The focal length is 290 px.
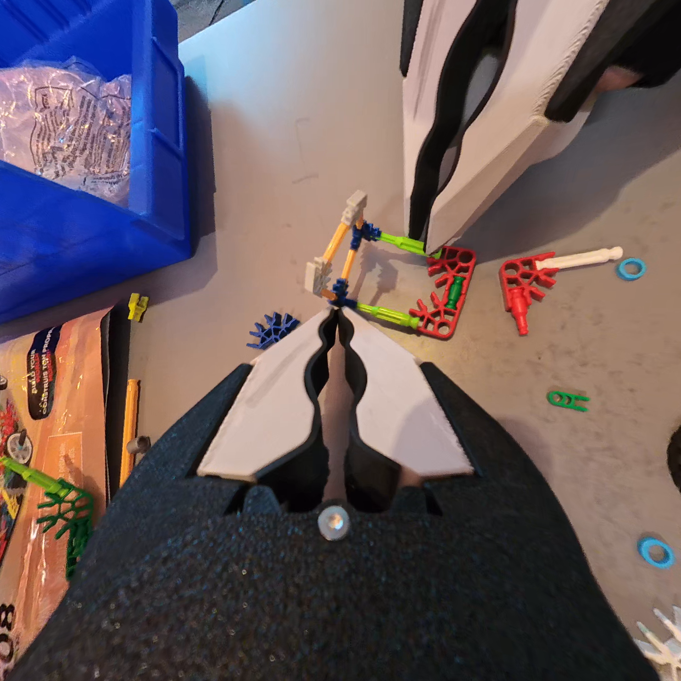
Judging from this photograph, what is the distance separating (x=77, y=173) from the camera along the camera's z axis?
0.189 meters

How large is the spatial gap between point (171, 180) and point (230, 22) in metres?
0.186

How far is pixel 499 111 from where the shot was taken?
0.093 metres

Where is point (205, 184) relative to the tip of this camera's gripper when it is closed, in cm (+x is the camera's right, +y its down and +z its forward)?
(-10.3, -10.3, 6.6)

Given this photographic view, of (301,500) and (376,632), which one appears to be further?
(301,500)

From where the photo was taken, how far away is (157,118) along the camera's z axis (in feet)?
0.580

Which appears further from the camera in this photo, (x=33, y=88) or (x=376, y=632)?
(x=33, y=88)

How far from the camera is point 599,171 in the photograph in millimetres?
140

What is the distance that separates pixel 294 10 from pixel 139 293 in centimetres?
25.2

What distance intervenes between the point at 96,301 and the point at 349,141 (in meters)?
0.229

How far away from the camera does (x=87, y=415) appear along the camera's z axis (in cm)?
18.6

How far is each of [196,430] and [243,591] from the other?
40 millimetres

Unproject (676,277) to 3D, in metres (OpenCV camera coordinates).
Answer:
(0.145, -0.027, 0.123)

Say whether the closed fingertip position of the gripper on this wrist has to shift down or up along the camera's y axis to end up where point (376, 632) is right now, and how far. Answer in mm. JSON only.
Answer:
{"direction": "down", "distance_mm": 56}

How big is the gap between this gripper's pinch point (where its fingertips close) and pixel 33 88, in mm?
278

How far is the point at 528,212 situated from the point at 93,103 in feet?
0.983

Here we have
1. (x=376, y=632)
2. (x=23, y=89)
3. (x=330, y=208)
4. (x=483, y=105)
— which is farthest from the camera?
(x=23, y=89)

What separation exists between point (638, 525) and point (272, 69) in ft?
1.133

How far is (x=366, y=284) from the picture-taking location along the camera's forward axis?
16.5 cm

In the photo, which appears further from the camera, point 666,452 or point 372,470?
point 666,452

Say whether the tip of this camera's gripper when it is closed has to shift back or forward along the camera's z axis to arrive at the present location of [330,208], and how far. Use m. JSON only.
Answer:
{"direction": "forward", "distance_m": 0.030}

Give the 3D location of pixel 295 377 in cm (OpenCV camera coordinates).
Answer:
(-1.4, 1.2, 9.0)

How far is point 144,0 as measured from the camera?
19.3 cm

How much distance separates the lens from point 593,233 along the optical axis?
136 millimetres

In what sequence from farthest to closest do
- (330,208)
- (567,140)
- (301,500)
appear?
(330,208)
(301,500)
(567,140)

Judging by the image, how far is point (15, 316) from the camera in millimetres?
250

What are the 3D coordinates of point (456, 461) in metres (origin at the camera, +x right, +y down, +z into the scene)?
(0.027, 0.028, 0.066)
